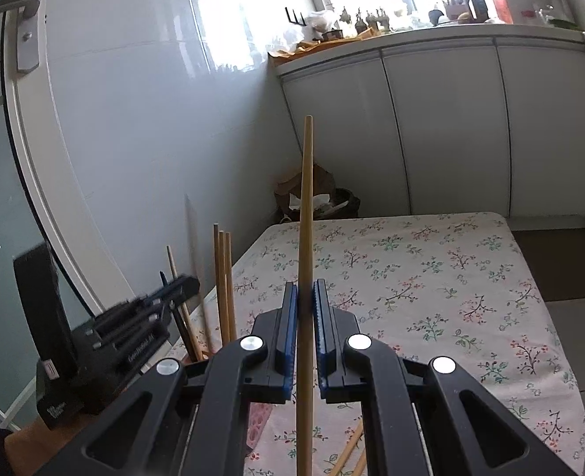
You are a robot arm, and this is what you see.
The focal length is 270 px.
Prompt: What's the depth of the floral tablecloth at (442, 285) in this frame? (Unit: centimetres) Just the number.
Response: 36.7

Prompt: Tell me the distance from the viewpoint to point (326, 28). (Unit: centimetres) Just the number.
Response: 115.6

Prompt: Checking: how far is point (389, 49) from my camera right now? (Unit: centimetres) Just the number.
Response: 68.4

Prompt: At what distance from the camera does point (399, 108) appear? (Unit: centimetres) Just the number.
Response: 78.0

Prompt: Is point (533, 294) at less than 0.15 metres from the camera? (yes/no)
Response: No

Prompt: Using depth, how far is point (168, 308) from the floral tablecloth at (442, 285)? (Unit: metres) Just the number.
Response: 0.370

